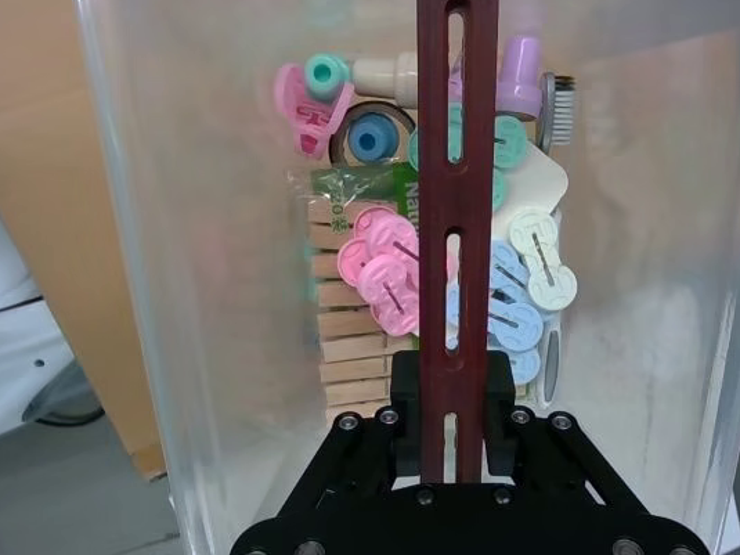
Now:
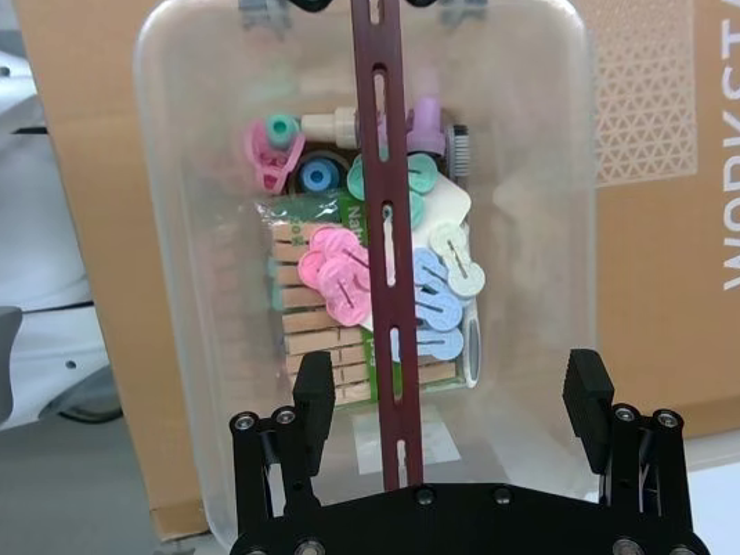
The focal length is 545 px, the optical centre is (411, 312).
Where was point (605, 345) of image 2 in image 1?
hidden
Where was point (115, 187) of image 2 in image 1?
[29, 174]
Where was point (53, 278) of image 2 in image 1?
[5, 277]
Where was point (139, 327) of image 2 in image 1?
[80, 295]
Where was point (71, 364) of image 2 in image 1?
[39, 363]
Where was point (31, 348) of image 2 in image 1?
out of view
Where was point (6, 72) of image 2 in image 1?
out of view
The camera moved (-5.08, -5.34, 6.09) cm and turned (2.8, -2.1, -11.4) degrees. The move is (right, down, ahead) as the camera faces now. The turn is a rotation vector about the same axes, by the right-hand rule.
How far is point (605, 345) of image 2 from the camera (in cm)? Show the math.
In image 1: hidden, so can't triangulate
Depth by eye ≈ 43.6 cm
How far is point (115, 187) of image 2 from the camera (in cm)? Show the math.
In image 1: (29, 174)
Lens distortion: small
With the camera's turn undone = (29, 174) rotated by (-2.8, 2.1, 11.4) degrees = (94, 137)
Parallax in y = 137 - 187 = -50 px
Pixels from centre = 137 - 312 = -175 px
Depth = (focal length * move down - pixels from centre * move ahead) / parallax = (545 * (-5.34) - (-175) * 6.09) / (-50) = (-2910.3 - (-1065.75)) / (-50) = -1844.55 / (-50) = 36.9 cm
